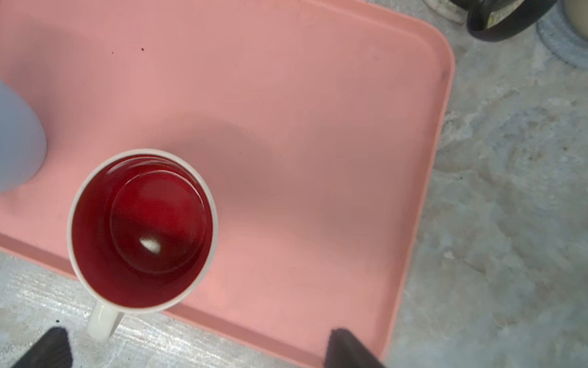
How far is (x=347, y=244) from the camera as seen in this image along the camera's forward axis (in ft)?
0.996

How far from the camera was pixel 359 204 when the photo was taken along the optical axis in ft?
1.014

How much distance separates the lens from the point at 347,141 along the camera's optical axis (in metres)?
0.311

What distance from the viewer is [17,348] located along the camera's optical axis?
0.228 meters

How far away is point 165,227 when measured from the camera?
259 mm

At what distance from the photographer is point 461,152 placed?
33.6 cm

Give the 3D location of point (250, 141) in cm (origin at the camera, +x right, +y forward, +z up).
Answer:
(-3.9, 28.8, 3.4)

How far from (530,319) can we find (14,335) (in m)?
0.411

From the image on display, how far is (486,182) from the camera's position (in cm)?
33.9

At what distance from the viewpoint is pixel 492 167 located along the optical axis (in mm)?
341

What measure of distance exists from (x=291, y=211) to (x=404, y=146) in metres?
0.111

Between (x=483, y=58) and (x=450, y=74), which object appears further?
(x=483, y=58)

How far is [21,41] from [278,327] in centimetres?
31.6

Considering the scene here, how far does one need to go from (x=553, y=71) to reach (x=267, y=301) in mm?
309

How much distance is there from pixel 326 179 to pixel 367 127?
5.6 cm

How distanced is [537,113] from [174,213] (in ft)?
1.053

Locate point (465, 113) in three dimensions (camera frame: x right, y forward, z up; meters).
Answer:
(0.140, 0.339, 0.059)

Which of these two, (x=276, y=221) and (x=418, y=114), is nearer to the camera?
(x=276, y=221)

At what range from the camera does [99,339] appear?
0.194 meters

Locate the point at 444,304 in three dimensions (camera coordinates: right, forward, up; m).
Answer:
(0.114, 0.323, -0.089)

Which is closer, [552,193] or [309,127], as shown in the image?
[309,127]
